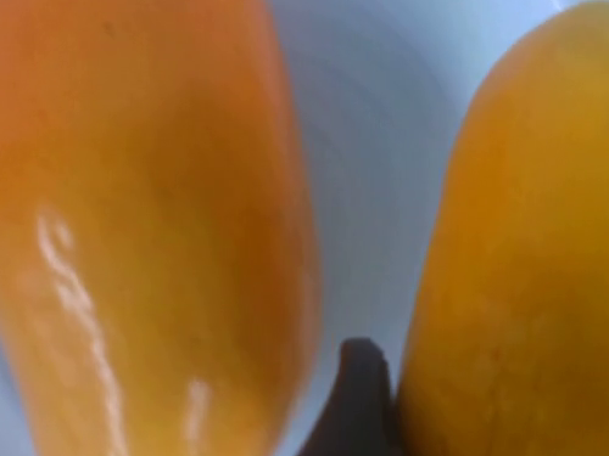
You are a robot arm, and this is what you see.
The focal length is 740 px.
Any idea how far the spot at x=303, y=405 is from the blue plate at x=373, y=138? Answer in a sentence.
The blue plate at x=373, y=138 lies at a distance from the spot at x=303, y=405 of about 0.075 m.
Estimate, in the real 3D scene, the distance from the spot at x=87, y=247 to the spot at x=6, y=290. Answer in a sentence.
The real-world distance between the spot at x=87, y=247 and the spot at x=6, y=290 is approximately 0.020 m.
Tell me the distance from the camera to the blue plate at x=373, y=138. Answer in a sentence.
The blue plate at x=373, y=138 is at a depth of 0.198 m.
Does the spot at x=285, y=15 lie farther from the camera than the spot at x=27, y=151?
yes
